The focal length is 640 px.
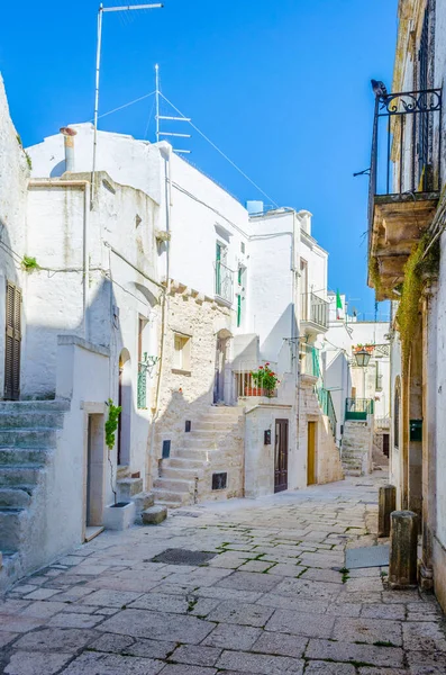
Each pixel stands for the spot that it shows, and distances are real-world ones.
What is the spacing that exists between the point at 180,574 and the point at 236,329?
1270 centimetres

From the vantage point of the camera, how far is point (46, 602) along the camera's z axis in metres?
6.22

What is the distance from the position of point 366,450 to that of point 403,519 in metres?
18.7

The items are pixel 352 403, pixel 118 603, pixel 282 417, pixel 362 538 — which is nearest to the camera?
pixel 118 603

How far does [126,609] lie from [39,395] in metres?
6.15

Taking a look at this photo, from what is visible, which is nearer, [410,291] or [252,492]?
[410,291]

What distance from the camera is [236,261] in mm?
19672

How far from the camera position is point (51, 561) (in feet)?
25.2

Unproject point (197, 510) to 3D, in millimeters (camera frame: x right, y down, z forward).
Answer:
(-511, 3414, 12617)

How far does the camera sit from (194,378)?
1611cm

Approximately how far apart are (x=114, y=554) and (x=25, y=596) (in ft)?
6.75

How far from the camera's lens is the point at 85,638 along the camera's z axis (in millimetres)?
5238

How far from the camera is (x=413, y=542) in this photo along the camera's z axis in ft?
22.1

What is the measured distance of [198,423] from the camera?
1585cm

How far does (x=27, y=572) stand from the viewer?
23.2 ft

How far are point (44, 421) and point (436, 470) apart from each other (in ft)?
16.5

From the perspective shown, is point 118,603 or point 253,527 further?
point 253,527

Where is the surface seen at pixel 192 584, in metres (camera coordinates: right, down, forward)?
(-0.33, 2.69, 6.96)

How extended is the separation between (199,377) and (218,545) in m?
7.48

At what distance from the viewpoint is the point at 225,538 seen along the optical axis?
31.8 ft

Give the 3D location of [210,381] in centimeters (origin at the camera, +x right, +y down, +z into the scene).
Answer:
(-33, 118, 1694)

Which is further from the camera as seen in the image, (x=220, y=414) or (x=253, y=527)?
(x=220, y=414)

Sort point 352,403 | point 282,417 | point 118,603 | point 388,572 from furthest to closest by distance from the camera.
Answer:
point 352,403, point 282,417, point 388,572, point 118,603
